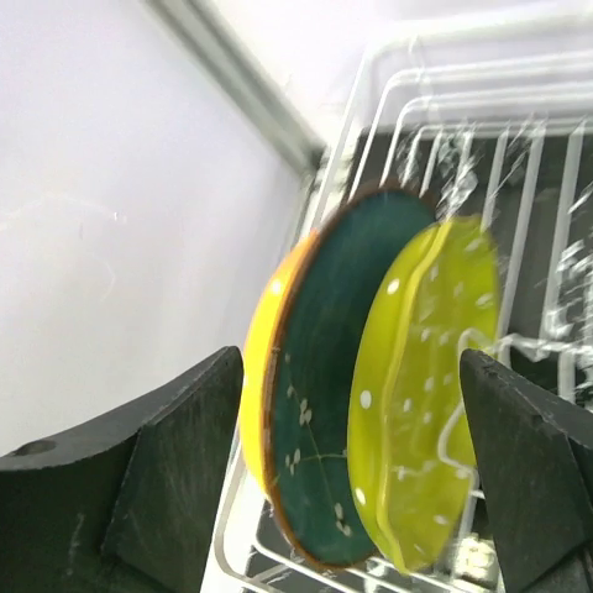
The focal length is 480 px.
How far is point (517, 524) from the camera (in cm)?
10.0
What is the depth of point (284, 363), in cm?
20.7
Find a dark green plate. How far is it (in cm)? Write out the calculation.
Pixel: (341, 272)
Endpoints: (302, 555), (369, 189)
Size in pixels = √((369 - 302)² + (555 - 189)²) = 372 px
Physical size ≈ 17.5 cm
Depth = focal length × physical size / size in pixels = 480 × 17.5 / 372 = 22.6 cm
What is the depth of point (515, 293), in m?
0.386
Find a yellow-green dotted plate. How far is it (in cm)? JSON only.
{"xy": [437, 293], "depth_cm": 26.9}
